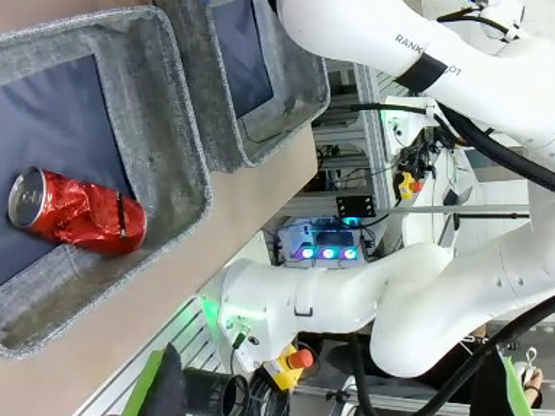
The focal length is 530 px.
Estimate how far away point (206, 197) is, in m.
0.554
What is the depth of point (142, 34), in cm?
49.8
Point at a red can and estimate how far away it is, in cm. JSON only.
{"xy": [64, 210], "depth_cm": 44.7}
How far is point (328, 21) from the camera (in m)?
0.406
